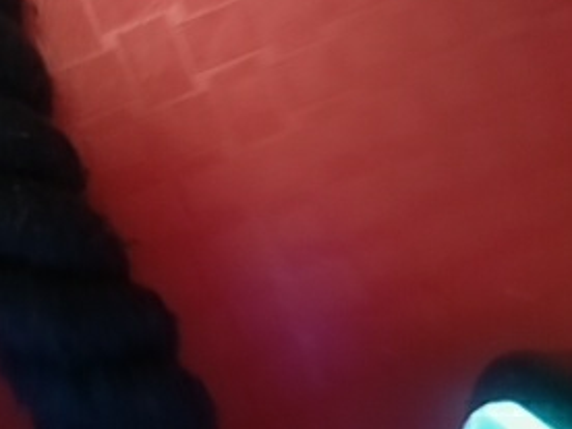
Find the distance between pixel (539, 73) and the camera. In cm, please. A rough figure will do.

11 cm

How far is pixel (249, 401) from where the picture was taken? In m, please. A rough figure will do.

0.10 m

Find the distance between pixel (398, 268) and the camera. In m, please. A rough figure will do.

0.10 m

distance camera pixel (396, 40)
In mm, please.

99 mm

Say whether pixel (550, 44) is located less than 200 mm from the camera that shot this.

yep

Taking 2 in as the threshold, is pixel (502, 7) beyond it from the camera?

yep

